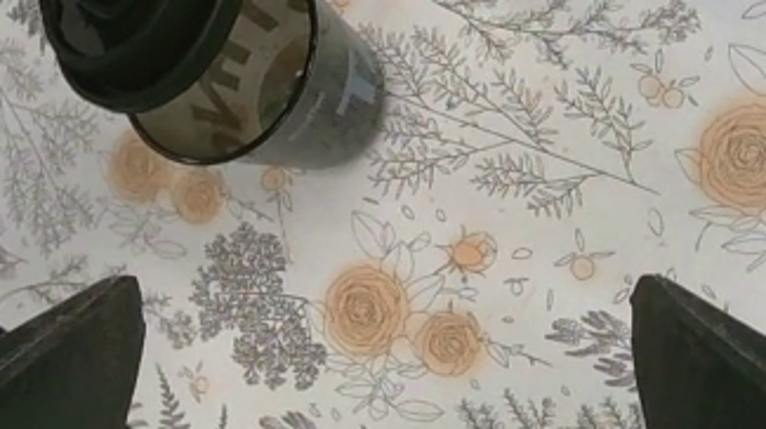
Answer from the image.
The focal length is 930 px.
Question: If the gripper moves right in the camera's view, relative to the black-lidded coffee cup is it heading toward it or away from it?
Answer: Away from it

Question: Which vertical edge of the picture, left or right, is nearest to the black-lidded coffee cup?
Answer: Left

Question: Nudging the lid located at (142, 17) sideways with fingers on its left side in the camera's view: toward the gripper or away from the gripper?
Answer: Toward the gripper

